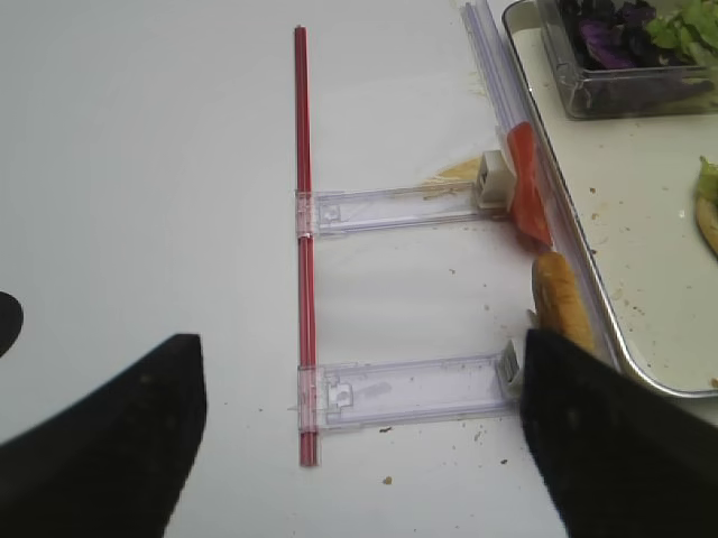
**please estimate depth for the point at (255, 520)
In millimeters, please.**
298 millimeters

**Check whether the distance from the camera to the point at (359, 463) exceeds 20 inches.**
No

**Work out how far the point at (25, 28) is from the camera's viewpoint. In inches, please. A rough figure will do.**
22 inches

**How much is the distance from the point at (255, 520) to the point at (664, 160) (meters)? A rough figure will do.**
0.37 meters

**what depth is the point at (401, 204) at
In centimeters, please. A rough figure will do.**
41 centimeters

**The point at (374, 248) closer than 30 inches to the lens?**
Yes

